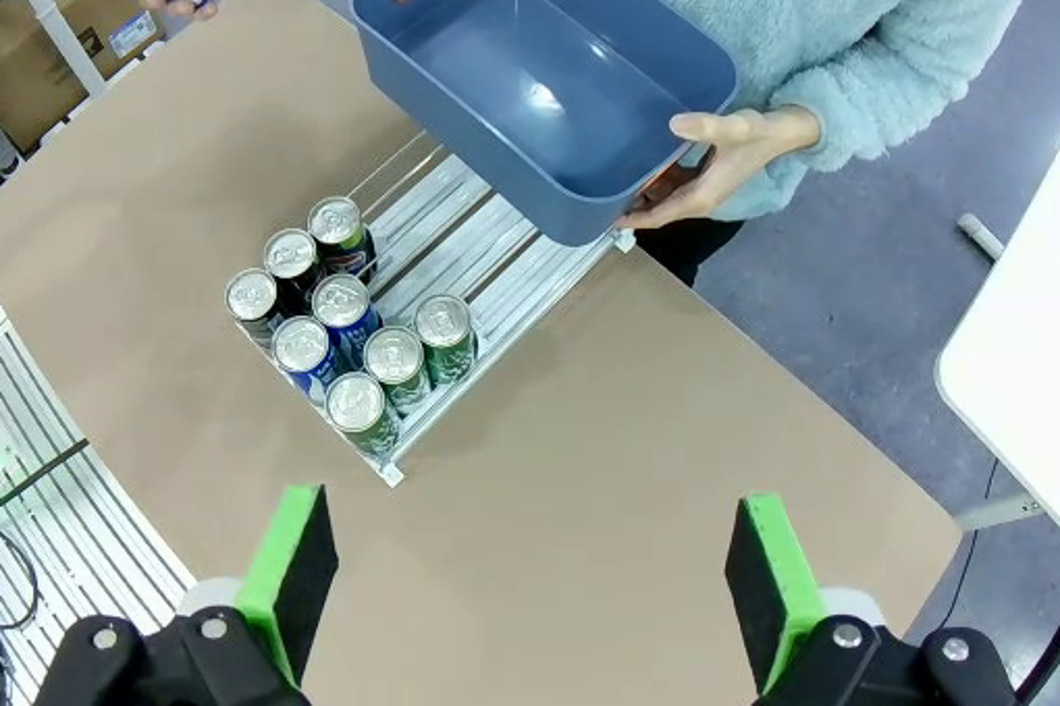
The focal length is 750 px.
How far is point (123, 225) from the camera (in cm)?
83.2
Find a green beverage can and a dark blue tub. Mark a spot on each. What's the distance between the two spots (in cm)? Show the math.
Green beverage can: pixel (443, 324), depth ≈ 64.5 cm
Dark blue tub: pixel (508, 38), depth ≈ 67.1 cm
Difference in the image plane ≈ 27.2 cm
Depth difference = 67.1 − 64.5 = 2.6 cm
Total distance = √(difference in the image plane² + depth difference²) = √(27.2² + 2.6²) = 27.3 cm
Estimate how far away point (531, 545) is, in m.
0.71
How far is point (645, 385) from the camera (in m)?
0.77
